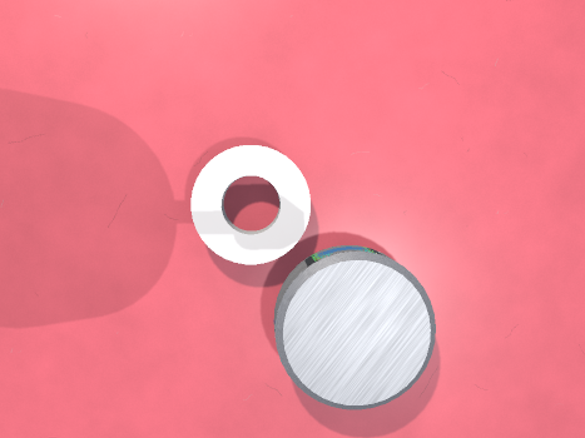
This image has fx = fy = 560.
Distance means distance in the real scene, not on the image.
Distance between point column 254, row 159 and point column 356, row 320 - 100 mm
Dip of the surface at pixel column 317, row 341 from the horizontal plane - 0°
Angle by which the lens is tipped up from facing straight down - 5°
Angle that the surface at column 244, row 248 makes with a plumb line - 90°
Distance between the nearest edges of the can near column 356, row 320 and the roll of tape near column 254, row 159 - 11 mm
